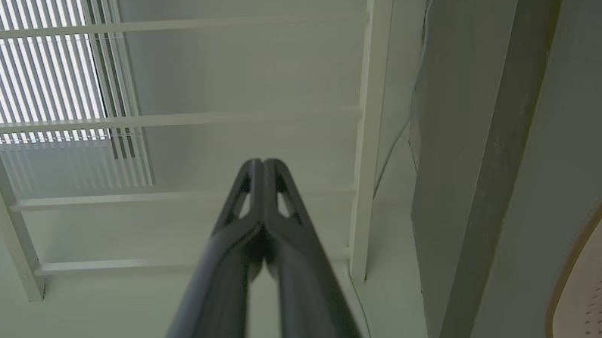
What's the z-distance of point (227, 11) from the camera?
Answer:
about 0.906 m
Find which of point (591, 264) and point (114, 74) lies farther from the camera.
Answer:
point (114, 74)
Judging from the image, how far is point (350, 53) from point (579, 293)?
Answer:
about 0.714 m
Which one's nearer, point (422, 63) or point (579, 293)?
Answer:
point (579, 293)
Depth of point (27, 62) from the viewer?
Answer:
about 0.788 m
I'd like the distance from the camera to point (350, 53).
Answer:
about 0.989 m
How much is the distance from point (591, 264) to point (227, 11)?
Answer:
about 0.850 m
